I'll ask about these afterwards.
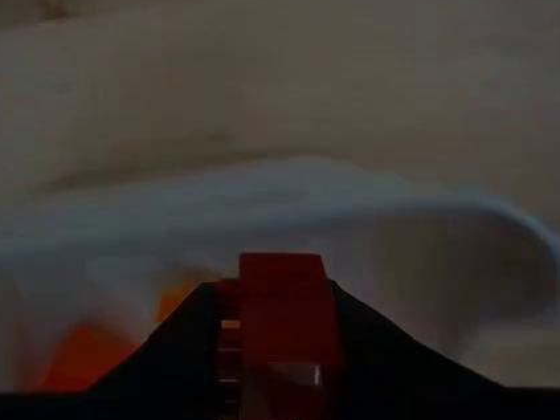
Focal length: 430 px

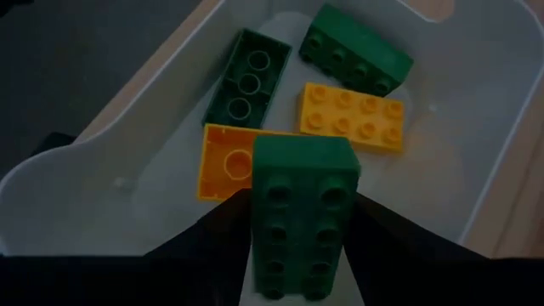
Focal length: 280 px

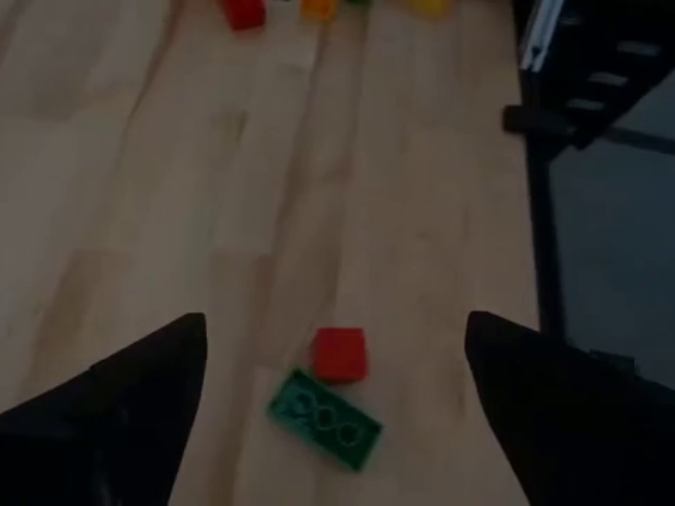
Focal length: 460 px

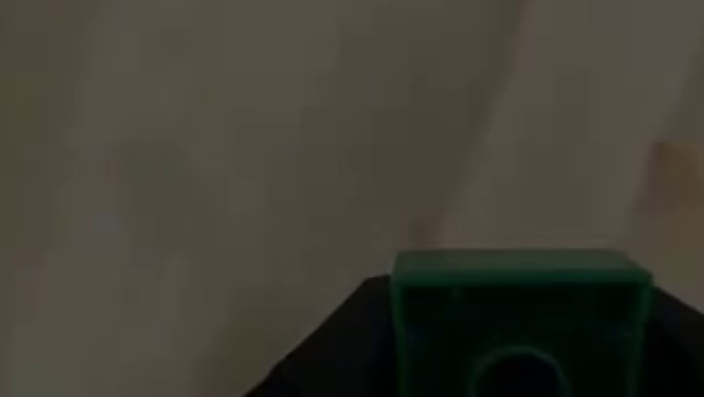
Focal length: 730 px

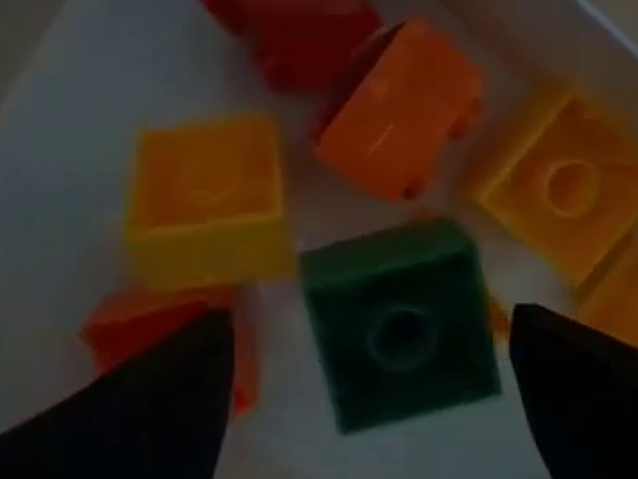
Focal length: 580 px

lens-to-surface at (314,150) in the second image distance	3.5 inches
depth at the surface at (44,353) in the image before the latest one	8.0 inches
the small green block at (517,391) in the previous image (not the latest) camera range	3.3 inches
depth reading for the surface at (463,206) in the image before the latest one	7.5 inches
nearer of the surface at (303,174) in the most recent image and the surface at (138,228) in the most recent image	The surface at (138,228) in the most recent image
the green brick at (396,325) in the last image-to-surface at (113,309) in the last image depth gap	0.9 inches
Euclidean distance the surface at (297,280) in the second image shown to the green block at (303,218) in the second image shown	1.2 inches
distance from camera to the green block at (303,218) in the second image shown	3.5 inches
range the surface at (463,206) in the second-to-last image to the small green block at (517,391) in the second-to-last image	4.3 inches
